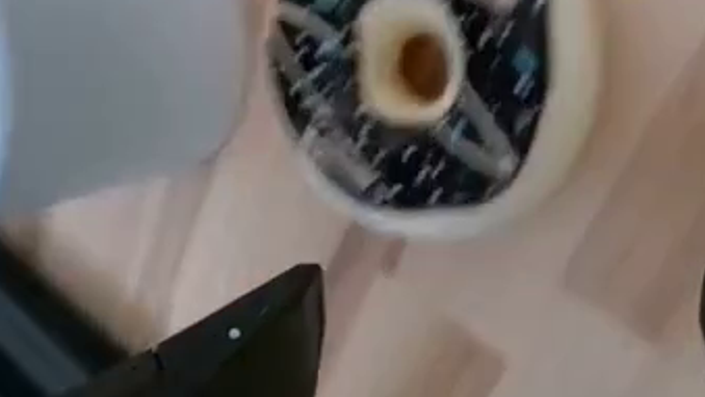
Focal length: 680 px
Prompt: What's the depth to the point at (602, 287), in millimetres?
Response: 151 millimetres

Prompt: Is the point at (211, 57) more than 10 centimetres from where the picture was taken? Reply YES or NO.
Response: YES

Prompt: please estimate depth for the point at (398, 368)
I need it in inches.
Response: 7.5 inches

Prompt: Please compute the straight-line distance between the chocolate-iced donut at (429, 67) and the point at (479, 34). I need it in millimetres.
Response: 19 millimetres

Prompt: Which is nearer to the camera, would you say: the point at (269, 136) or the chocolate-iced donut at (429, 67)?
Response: the chocolate-iced donut at (429, 67)

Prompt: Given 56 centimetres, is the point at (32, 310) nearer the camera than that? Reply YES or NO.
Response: YES

